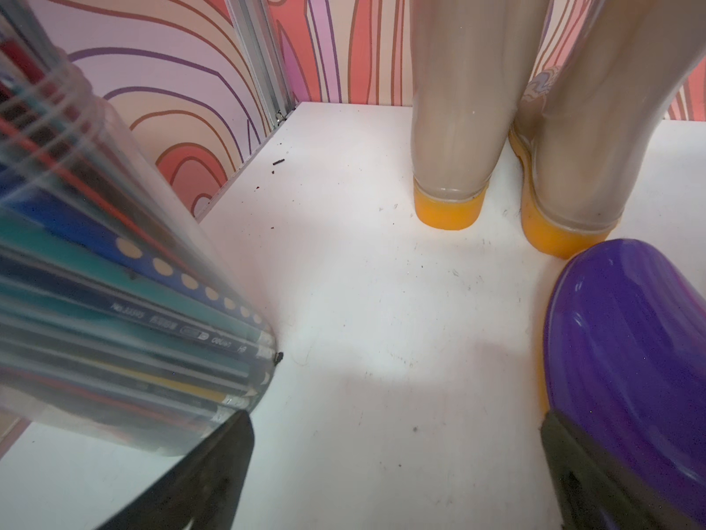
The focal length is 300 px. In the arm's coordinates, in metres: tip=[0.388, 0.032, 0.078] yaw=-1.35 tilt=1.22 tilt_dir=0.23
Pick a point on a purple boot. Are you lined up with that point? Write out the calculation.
Purple boot: at (659, 367)
Where the gripper would land if it went straight down: (399, 473)
Offset right in the picture ≈ 0.109 m
Offset up in the picture ≈ 0.026 m
Picture right, in the arm's axes = (cos(yaw), sin(yaw)) = (cos(-1.35), sin(-1.35)) = (0.219, -0.976)
Picture up, in the arm's axes = (-sin(yaw), cos(yaw)) = (0.976, 0.219)
Move = offset right × picture right + offset up × picture up = 0.109 × (0.219, -0.976) + 0.026 × (0.976, 0.219) = (0.049, -0.101) m
New position = tip + move = (0.388, 0.032) + (0.049, -0.101) = (0.437, -0.069) m
Length of the move = √(0.049² + (-0.101)²) = 0.112 m
Lined up (within 0.02 m)? 0.112 ≥ 0.02, so no
